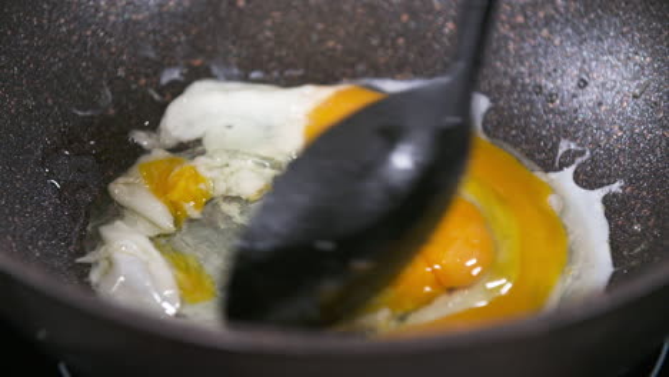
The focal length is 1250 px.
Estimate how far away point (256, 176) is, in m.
0.396
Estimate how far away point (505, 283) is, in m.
0.363
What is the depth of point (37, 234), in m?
0.370
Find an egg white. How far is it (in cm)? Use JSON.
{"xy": [250, 170], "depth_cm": 39.8}
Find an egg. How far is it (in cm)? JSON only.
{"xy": [258, 144], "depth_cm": 40.5}
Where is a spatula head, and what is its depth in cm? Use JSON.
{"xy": [352, 210], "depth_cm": 30.9}
